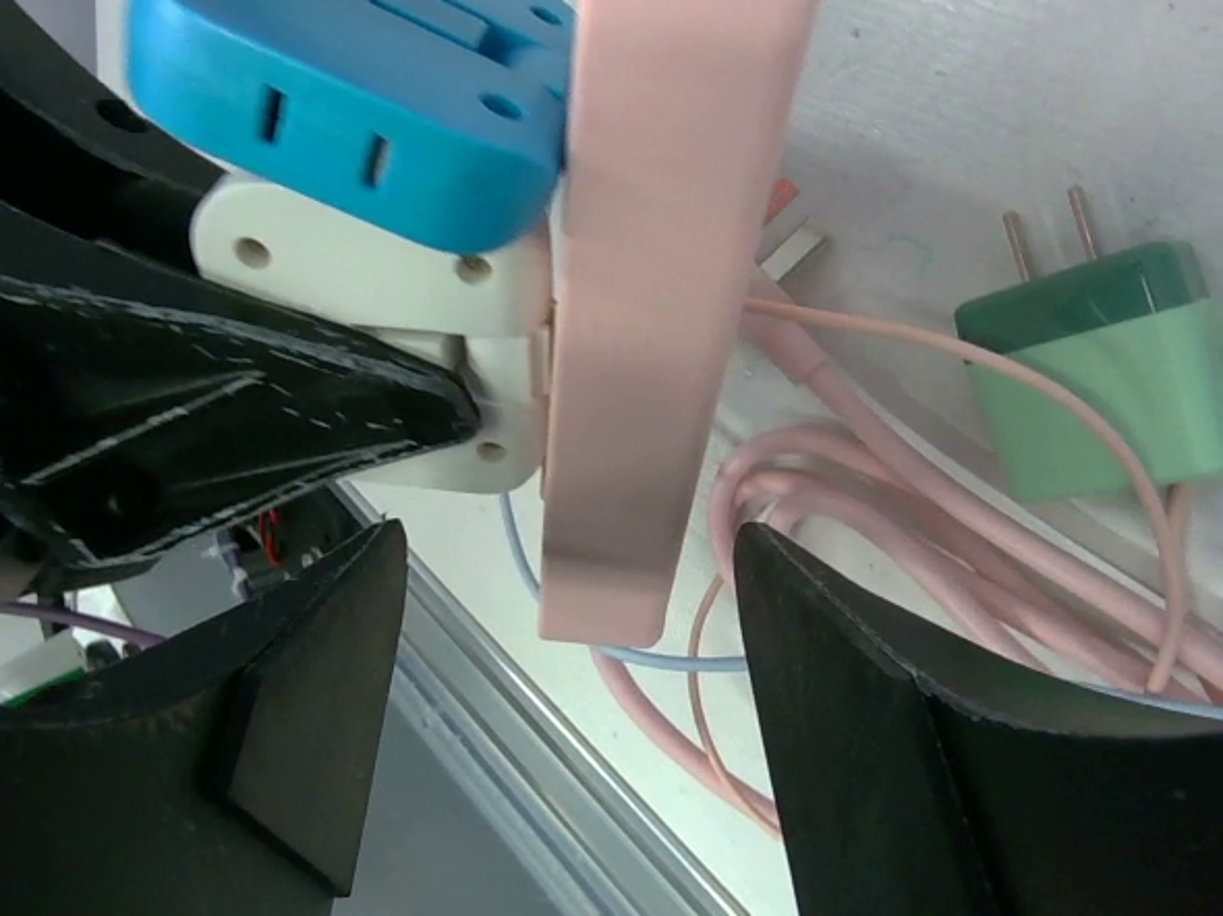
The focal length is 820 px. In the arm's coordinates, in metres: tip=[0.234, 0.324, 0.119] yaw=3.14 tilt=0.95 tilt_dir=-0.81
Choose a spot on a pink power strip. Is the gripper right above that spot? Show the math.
Pink power strip: pixel (695, 21)
Where the gripper would land: (570, 541)
Error right in the picture: about 0.040 m
Error up in the picture: about 0.077 m
Picture right, in the arm's axes = (cos(yaw), sin(yaw)) = (cos(3.14), sin(3.14)) = (-1.000, 0.002)
Picture up, in the arm's axes = (-sin(yaw), cos(yaw)) = (-0.002, -1.000)
Move = error right * picture right + error up * picture up = 0.040 * (-1.000, 0.002) + 0.077 * (-0.002, -1.000) = (-0.040, -0.077) m
Target = tip + move = (0.234, 0.324) + (-0.040, -0.077) = (0.194, 0.247) m
Distance to move = sqrt((-0.040)^2 + (-0.077)^2) = 0.087 m
Lined up (within 0.02 m)? 0.087 >= 0.02, so no
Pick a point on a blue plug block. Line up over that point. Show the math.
Blue plug block: pixel (378, 73)
Where the gripper would land: (570, 541)
Error right in the picture: about 0.011 m, ignoring height (the point only appears left of the landing spot because of the viewpoint)
Error up in the picture: about 0.073 m
Picture right, in the arm's axes = (cos(yaw), sin(yaw)) = (cos(3.14), sin(3.14)) = (-1.000, 0.002)
Picture up, in the arm's axes = (-sin(yaw), cos(yaw)) = (-0.002, -1.000)
Move = error right * picture right + error up * picture up = 0.011 * (-1.000, 0.002) + 0.073 * (-0.002, -1.000) = (-0.011, -0.073) m
Target = tip + move = (0.234, 0.324) + (-0.011, -0.073) = (0.223, 0.251) m
Distance to move = sqrt((-0.011)^2 + (-0.073)^2) = 0.074 m
Lined up before moving (within 0.02 m)? 0.074 >= 0.02, so no
